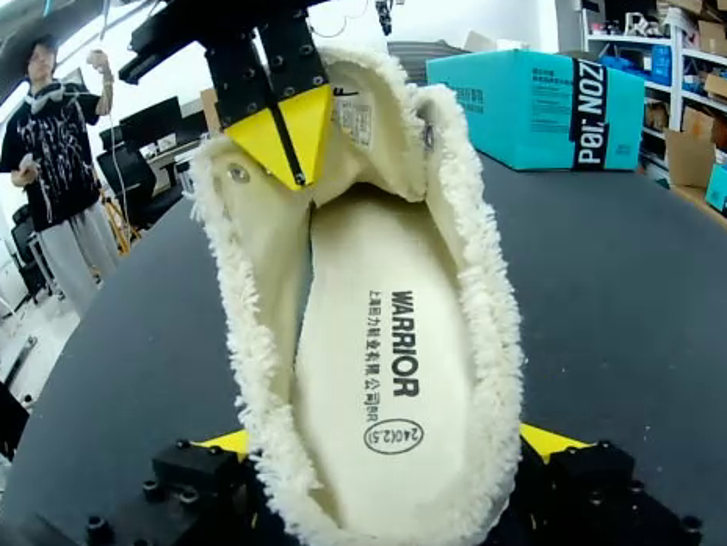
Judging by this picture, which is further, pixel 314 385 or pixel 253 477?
pixel 314 385

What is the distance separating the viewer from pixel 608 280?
161 millimetres

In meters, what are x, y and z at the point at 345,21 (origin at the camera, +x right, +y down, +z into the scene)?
(-0.212, -2.260, 2.315)

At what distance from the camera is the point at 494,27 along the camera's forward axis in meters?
2.40

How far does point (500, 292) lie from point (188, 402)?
5.68 inches

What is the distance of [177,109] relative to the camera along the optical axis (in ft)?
8.04

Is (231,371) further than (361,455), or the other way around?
(231,371)

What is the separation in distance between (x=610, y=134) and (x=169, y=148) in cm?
318.2

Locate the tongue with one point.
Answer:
(361, 121)

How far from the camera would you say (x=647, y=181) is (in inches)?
12.28

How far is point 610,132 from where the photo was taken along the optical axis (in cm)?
30.4

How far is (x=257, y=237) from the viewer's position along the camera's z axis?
0.11 m

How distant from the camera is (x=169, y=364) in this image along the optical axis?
15.9cm

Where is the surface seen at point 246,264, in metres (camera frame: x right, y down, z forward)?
(-0.036, -0.003, 0.096)

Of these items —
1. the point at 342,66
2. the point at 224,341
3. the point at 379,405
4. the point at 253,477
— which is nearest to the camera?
the point at 253,477

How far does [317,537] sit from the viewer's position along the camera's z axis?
50 mm

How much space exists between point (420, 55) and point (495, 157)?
2898 millimetres

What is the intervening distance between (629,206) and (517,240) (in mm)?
168
